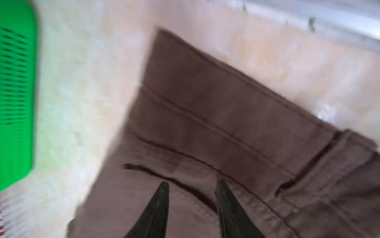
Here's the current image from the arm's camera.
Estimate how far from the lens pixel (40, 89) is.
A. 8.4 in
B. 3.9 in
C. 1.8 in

A

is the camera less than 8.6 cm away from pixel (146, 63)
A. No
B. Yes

A

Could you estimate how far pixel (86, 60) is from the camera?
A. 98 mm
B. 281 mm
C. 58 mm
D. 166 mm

D

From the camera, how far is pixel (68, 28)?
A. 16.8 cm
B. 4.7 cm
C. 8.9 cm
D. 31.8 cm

A

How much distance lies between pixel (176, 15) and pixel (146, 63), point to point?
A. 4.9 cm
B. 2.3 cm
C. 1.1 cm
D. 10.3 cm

A

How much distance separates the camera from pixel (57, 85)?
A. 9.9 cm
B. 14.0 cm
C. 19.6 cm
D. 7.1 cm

C

